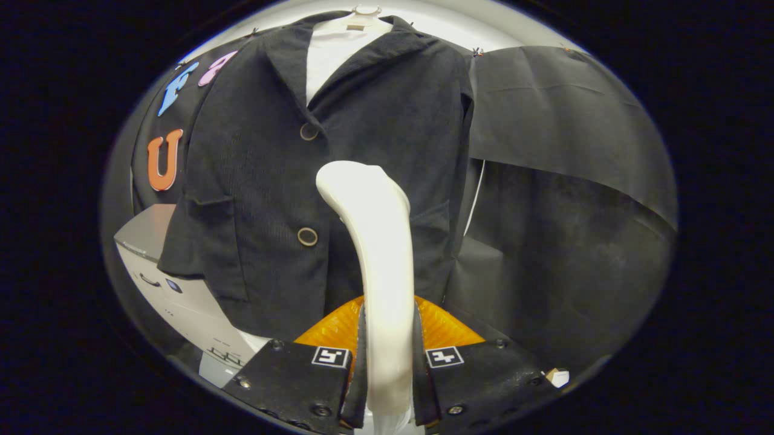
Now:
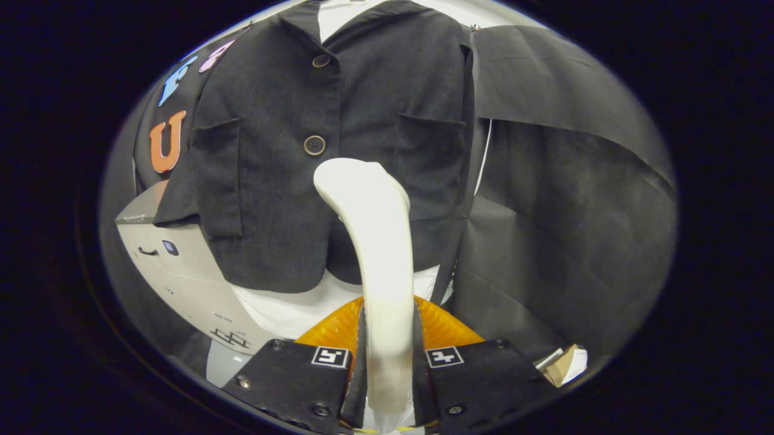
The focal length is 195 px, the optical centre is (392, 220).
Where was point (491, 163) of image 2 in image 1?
[482, 205]
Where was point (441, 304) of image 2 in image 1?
hidden
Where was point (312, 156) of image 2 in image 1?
[306, 246]
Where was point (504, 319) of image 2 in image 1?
hidden
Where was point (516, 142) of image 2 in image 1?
[507, 185]
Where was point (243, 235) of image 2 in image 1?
[248, 300]
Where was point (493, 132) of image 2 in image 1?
[485, 174]
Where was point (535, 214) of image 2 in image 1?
[521, 256]
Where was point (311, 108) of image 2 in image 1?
[301, 196]
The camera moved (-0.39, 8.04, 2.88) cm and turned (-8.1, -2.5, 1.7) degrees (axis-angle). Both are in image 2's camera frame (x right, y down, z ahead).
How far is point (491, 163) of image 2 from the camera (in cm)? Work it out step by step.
In image 1: (482, 205)
Lens distortion: too large to triangulate
Depth by eye ≈ 72.0 cm
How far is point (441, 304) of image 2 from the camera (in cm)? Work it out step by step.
In image 1: hidden, so can't triangulate
Depth by eye ≈ 113.0 cm
